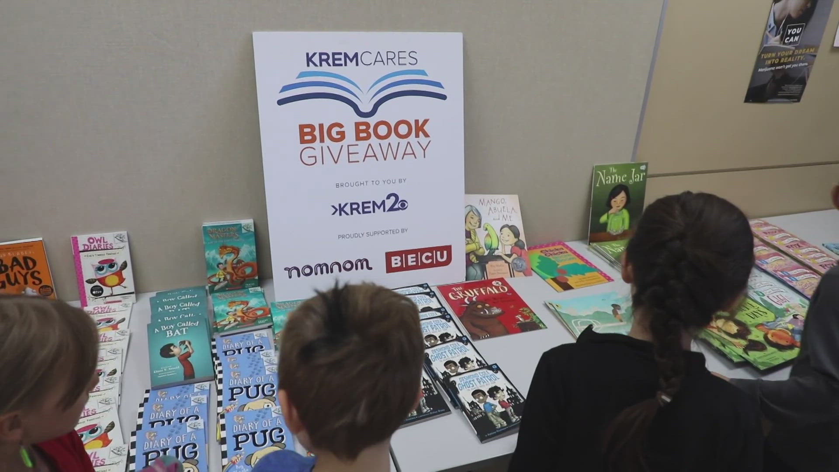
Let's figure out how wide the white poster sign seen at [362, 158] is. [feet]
The true width of the white poster sign seen at [362, 158] is 2.1 ft.
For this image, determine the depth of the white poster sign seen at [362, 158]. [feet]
Seen from the camera, the white poster sign seen at [362, 158] lies at a depth of 5.1 ft.
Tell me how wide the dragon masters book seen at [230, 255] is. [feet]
The span of the dragon masters book seen at [230, 255] from edge to edge is 0.4 ft.
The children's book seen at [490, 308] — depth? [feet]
Measured from the camera, the children's book seen at [490, 308] is 5.2 ft away.
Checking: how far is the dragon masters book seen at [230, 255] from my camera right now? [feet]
The dragon masters book seen at [230, 255] appears at a camera distance of 5.2 ft.
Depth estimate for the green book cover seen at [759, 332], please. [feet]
The depth at the green book cover seen at [759, 332] is 5.0 ft.
